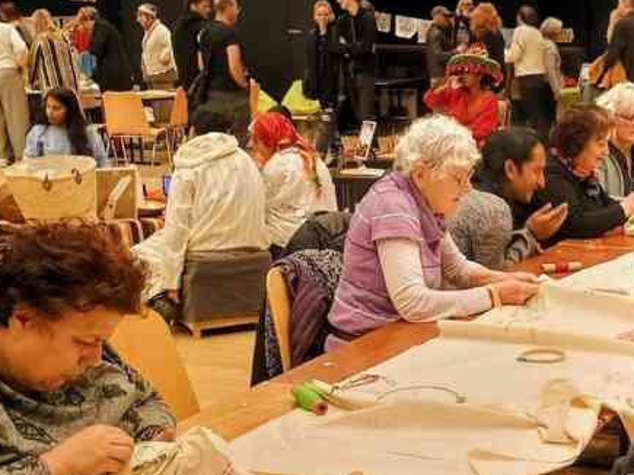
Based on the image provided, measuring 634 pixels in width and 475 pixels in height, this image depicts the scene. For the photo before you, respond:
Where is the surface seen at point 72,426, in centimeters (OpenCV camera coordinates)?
(-43, 33, 213)

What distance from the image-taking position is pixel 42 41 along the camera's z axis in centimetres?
1139

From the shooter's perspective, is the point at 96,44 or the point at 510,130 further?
the point at 96,44

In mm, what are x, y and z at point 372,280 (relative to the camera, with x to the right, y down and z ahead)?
(161, 125, 3491)

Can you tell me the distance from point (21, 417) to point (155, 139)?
33.1ft

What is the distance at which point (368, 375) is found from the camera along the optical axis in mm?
2853

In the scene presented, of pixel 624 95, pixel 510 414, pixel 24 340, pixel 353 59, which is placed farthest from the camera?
pixel 353 59

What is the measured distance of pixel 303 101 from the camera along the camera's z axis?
1179 cm

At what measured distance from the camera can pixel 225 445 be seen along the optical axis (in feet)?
7.32

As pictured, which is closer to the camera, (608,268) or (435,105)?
(608,268)

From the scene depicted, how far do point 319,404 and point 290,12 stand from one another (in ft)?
37.0

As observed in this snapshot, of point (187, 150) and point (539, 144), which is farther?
point (187, 150)

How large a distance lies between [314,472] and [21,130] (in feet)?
34.6

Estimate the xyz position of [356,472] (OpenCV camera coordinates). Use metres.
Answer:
(0.07, 0.43, 2.20)

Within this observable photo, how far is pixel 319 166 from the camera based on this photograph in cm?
685

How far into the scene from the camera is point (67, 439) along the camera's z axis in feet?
6.77

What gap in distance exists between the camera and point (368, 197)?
141 inches

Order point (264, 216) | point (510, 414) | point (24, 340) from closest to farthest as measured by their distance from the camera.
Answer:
point (24, 340)
point (510, 414)
point (264, 216)

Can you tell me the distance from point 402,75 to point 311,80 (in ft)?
13.2

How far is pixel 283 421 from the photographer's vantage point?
2566mm

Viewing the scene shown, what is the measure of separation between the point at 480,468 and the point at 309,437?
1.30 ft

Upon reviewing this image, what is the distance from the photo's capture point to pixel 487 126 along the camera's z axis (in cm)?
815

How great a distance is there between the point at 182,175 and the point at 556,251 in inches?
91.7
